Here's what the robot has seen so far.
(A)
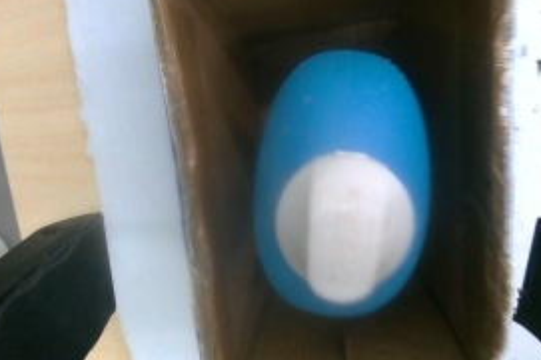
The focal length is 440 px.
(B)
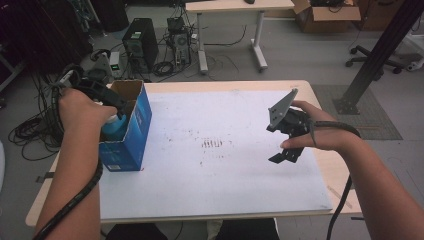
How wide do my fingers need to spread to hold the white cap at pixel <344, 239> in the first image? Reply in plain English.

Roughly 32 millimetres.

